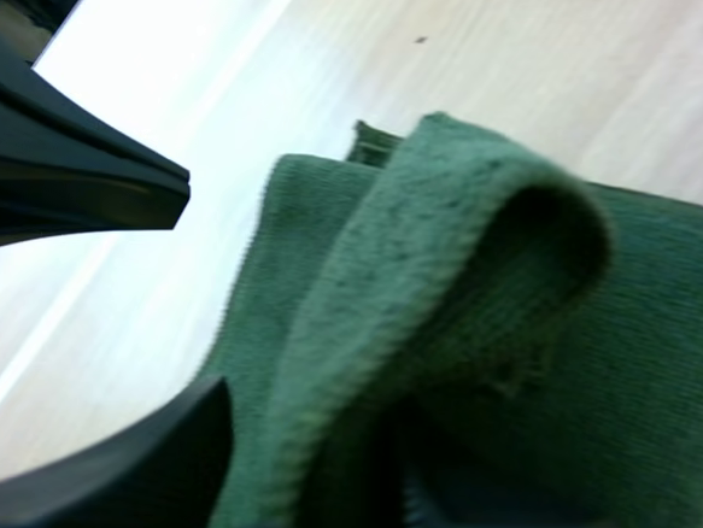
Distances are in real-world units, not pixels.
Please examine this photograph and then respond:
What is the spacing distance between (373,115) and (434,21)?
4.9cm

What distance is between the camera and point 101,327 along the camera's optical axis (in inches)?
9.62

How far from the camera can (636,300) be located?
13.0 cm

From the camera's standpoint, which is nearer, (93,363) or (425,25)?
(425,25)

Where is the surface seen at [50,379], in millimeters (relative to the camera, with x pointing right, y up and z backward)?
(-163, -62, -252)

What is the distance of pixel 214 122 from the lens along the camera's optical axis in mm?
249

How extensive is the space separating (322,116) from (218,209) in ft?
0.22

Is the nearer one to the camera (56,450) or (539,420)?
(539,420)

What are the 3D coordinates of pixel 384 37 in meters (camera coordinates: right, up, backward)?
(0.015, 0.103, -0.213)

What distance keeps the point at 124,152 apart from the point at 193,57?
0.510 ft

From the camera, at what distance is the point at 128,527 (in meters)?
0.07

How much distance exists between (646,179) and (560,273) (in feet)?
0.25

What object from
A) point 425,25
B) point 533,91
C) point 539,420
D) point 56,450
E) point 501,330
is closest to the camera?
point 501,330

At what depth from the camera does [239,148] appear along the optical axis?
0.23 metres

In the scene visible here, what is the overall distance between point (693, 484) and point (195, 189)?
229 millimetres

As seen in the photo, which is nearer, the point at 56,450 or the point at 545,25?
the point at 545,25

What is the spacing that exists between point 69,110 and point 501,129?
0.14 m

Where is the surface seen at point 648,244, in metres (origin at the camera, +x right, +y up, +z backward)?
(0.087, 0.006, -0.136)

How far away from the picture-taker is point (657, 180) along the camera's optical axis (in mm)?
149

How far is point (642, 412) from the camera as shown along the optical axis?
12.1 cm

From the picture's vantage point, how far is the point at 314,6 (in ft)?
0.79

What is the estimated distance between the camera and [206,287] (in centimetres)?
21.9

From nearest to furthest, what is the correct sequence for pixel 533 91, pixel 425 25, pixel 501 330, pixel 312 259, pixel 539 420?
pixel 501 330, pixel 539 420, pixel 312 259, pixel 533 91, pixel 425 25
